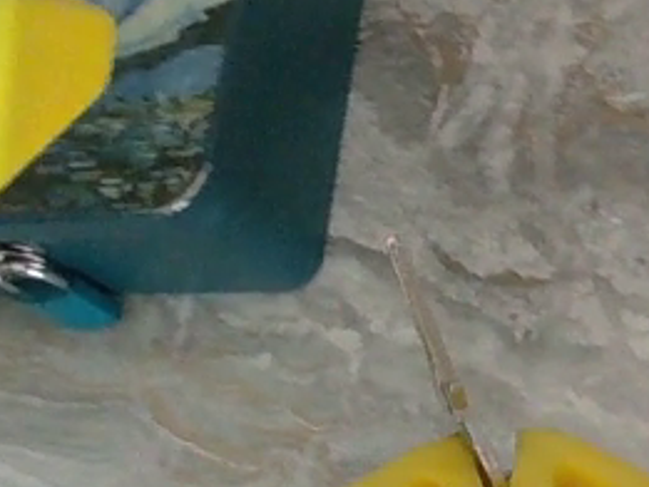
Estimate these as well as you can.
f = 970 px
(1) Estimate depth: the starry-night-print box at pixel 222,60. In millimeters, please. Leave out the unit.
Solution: 268
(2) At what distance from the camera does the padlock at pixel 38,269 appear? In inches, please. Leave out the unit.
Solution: 12.6
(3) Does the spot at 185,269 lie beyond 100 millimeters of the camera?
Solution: Yes.
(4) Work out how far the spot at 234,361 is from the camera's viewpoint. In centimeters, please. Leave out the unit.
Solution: 32.2
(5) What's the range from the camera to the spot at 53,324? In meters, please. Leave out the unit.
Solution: 0.359
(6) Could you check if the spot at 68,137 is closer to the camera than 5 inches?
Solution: No.
